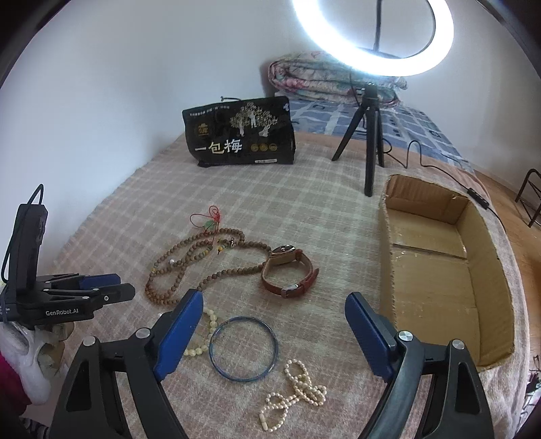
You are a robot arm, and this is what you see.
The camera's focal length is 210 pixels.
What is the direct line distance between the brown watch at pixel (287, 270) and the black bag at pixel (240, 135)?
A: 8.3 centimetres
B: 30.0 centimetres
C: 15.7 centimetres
B: 30.0 centimetres
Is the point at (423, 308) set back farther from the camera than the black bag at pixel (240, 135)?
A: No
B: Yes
A: No
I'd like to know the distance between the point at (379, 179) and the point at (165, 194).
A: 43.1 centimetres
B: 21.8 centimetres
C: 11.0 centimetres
A: 43.1 centimetres
